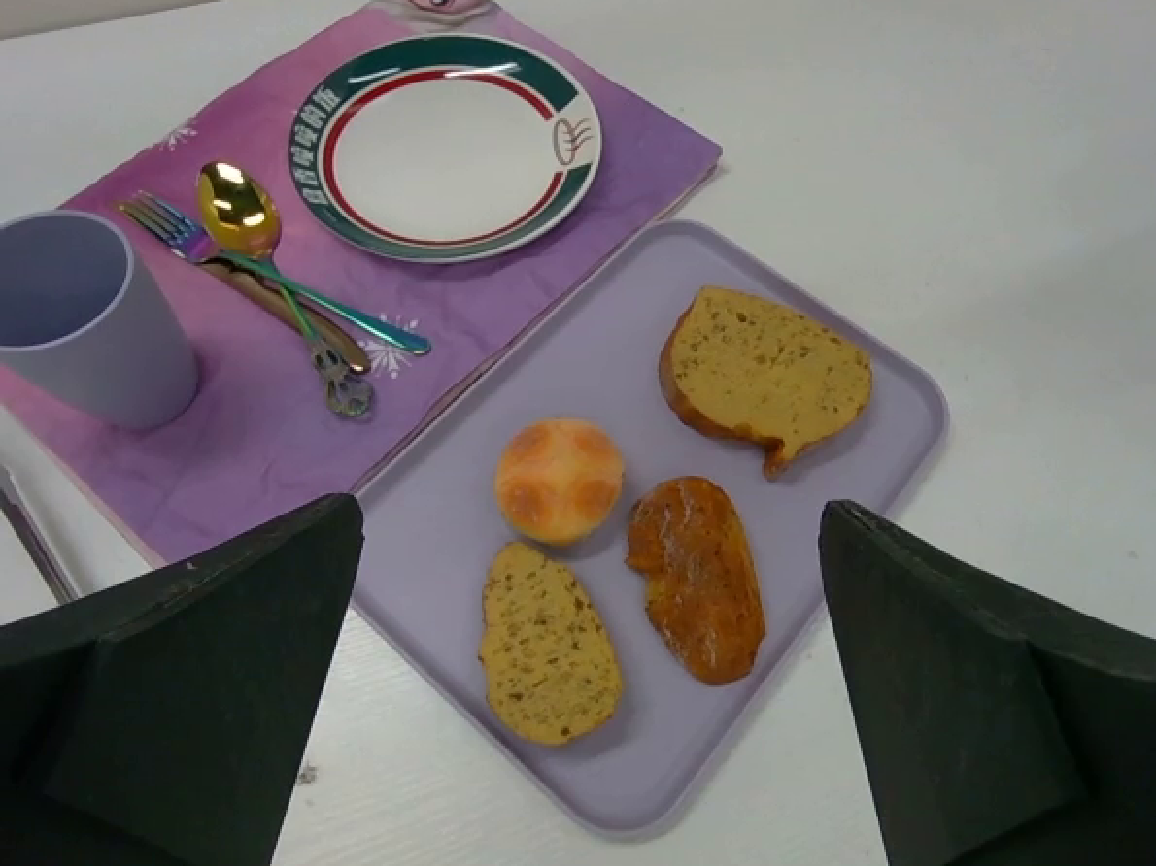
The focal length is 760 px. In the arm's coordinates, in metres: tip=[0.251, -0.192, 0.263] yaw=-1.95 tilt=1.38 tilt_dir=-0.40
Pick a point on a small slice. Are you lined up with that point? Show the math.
Small slice: at (546, 651)
Where the gripper would land if lowered vertically: (572, 692)
Gap right in the image: about -0.013 m
Gap up in the image: about 0.019 m
Image right, in the arm's axes = (cos(yaw), sin(yaw)) = (cos(-1.95), sin(-1.95)) = (-0.370, -0.929)
Image up, in the arm's axes = (-sin(yaw), cos(yaw)) = (0.929, -0.370)
Move = gap right * image right + gap up * image up = -0.013 * (-0.370, -0.929) + 0.019 * (0.929, -0.370) = (0.022, 0.005) m
Goal = tip + move = (0.251, -0.192) + (0.022, 0.005) = (0.273, -0.187) m
Distance to move = sqrt(0.022^2 + 0.005^2) = 0.023 m
Lined up (within 0.02 m)? 0.023 >= 0.02, so no
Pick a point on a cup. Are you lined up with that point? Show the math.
Cup: at (92, 334)
Where the gripper would land if lowered vertically: (572, 692)
Gap right in the image: about -0.215 m
Gap up in the image: about 0.134 m
Image right, in the arm's axes = (cos(yaw), sin(yaw)) = (cos(-1.95), sin(-1.95)) = (-0.370, -0.929)
Image up, in the arm's axes = (-sin(yaw), cos(yaw)) = (0.929, -0.370)
Move = gap right * image right + gap up * image up = -0.215 * (-0.370, -0.929) + 0.134 * (0.929, -0.370) = (0.204, 0.150) m
Goal = tip + move = (0.251, -0.192) + (0.204, 0.150) = (0.455, -0.042) m
Distance to move = sqrt(0.204^2 + 0.150^2) = 0.253 m
Lined up (within 0.02 m)? 0.253 >= 0.02, so no
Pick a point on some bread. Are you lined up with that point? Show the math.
Bread: at (752, 369)
Where the gripper would land if lowered vertically: (572, 692)
Gap right in the image: about 0.096 m
Gap up in the image: about 0.173 m
Image right, in the arm's axes = (cos(yaw), sin(yaw)) = (cos(-1.95), sin(-1.95)) = (-0.370, -0.929)
Image up, in the arm's axes = (-sin(yaw), cos(yaw)) = (0.929, -0.370)
Move = gap right * image right + gap up * image up = 0.096 * (-0.370, -0.929) + 0.173 * (0.929, -0.370) = (0.125, -0.153) m
Goal = tip + move = (0.251, -0.192) + (0.125, -0.153) = (0.376, -0.345) m
Distance to move = sqrt(0.125^2 + (-0.153)^2) = 0.198 m
Lined up (within 0.02 m)? 0.198 >= 0.02, so no
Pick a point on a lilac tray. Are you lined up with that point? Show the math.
Lilac tray: at (585, 364)
Where the gripper would land if lowered vertically: (572, 692)
Gap right in the image: about 0.003 m
Gap up in the image: about 0.186 m
Image right, in the arm's axes = (cos(yaw), sin(yaw)) = (cos(-1.95), sin(-1.95)) = (-0.370, -0.929)
Image up, in the arm's axes = (-sin(yaw), cos(yaw)) = (0.929, -0.370)
Move = gap right * image right + gap up * image up = 0.003 * (-0.370, -0.929) + 0.186 * (0.929, -0.370) = (0.172, -0.072) m
Goal = tip + move = (0.251, -0.192) + (0.172, -0.072) = (0.423, -0.264) m
Distance to move = sqrt(0.172^2 + (-0.072)^2) = 0.186 m
Lined up (within 0.02 m)? 0.186 >= 0.02, so no
